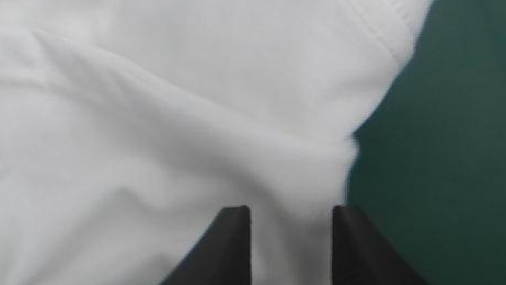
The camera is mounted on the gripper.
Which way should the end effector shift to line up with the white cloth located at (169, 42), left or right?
Left, that's it.

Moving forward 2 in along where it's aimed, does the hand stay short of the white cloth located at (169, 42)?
yes

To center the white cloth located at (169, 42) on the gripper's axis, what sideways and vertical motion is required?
Move the gripper 1.6 in to the left and 1.1 in up.

